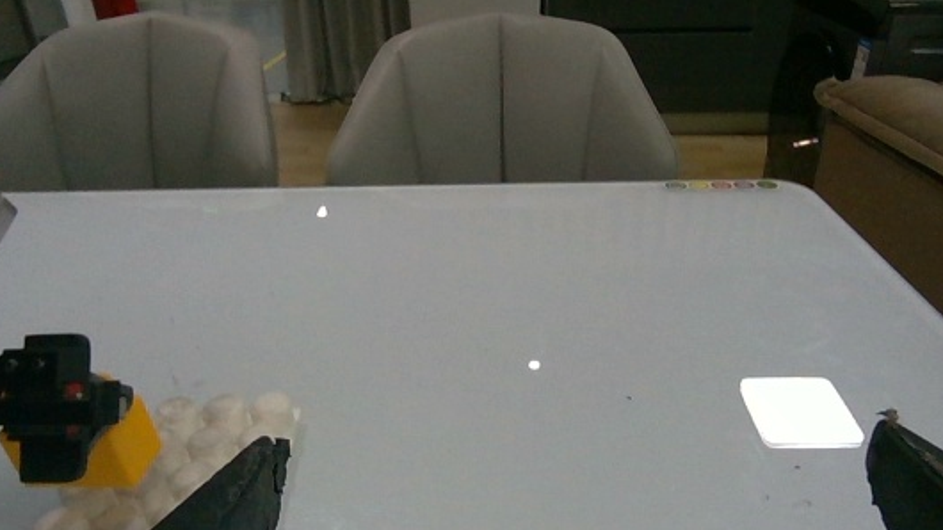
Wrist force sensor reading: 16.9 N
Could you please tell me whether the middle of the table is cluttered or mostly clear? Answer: The middle of the table is mostly clear.
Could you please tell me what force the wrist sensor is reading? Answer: The wrist force sensor is reading 16.9 N.
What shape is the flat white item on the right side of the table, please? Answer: A square with rounded corners.
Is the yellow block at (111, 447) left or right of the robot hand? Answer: left
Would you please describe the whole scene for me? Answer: A pale tabletop fills most of the view, with two light grey chairs behind it and a brown piece of furniture at the right. On the left of the table are an orange-yellow block, a black object and a bumpy cream-coloured item, and a flat white piece lies on the right. Dark gripper tips show near the bottom edge.
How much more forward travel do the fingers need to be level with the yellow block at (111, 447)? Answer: 7.7 in
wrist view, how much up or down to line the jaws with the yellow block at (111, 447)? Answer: down by 7.2 in
